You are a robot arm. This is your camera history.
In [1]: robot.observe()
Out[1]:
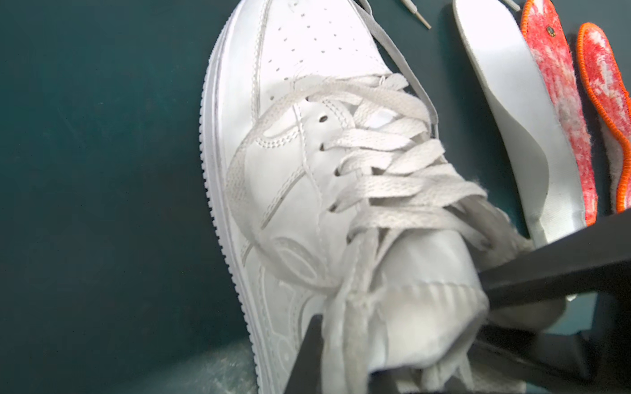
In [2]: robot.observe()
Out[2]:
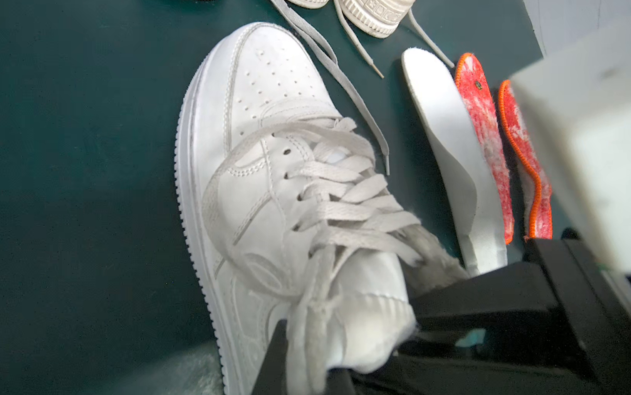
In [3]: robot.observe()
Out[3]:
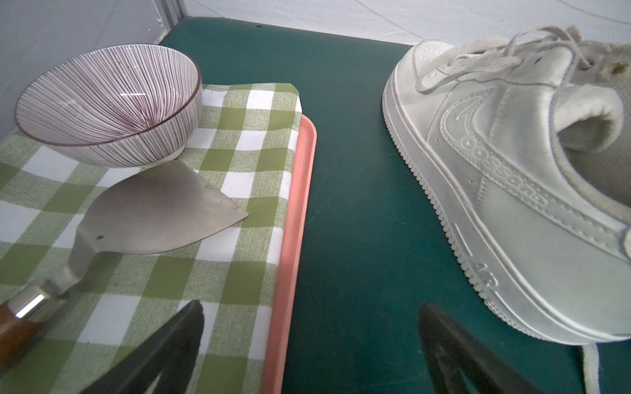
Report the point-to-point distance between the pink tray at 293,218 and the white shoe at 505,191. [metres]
That's roughly 0.130 metres.

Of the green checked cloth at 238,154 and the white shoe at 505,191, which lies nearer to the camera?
The white shoe, it seems.

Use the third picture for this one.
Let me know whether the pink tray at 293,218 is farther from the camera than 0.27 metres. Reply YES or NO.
NO

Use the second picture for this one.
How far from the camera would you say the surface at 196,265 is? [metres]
0.137 metres or so.

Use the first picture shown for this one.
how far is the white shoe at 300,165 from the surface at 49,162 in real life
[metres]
Approximately 0.121 metres.

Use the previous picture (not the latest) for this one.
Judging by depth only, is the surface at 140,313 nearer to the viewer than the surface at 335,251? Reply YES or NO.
NO

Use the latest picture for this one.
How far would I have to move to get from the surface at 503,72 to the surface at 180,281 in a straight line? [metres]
Best guess: 0.227 metres.

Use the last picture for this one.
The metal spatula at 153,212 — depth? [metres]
Roughly 0.146 metres.

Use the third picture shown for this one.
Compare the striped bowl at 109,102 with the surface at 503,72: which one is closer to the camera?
Closer: the surface at 503,72

